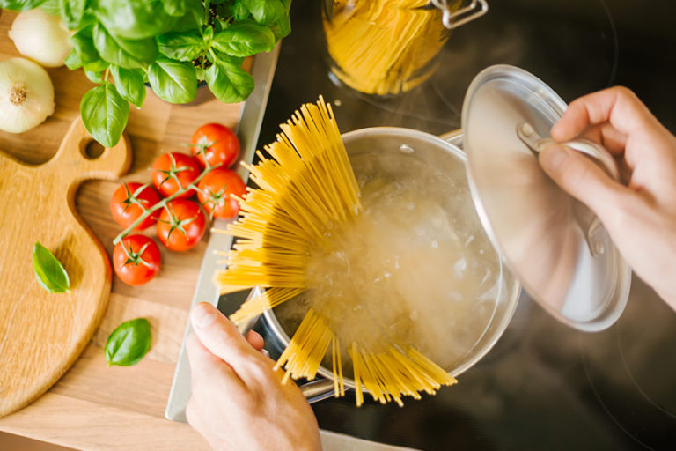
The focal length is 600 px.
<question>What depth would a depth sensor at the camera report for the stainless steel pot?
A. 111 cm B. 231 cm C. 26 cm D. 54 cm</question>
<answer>D. 54 cm</answer>
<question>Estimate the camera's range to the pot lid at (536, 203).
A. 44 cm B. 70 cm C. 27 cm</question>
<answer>A. 44 cm</answer>
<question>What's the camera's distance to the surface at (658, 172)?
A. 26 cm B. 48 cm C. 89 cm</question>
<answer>B. 48 cm</answer>
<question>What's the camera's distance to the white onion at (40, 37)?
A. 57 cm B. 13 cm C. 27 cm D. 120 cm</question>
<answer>A. 57 cm</answer>
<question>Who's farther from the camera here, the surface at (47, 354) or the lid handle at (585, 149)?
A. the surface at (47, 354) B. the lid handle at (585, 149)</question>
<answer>A. the surface at (47, 354)</answer>
